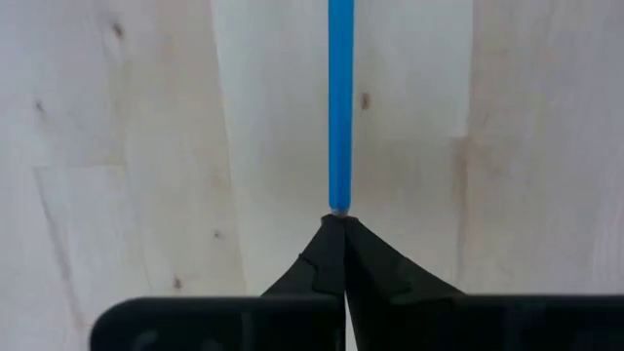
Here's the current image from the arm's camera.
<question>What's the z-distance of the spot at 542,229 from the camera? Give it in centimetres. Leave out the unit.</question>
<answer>12.5</answer>
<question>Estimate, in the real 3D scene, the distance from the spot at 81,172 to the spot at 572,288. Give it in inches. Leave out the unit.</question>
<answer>8.7</answer>
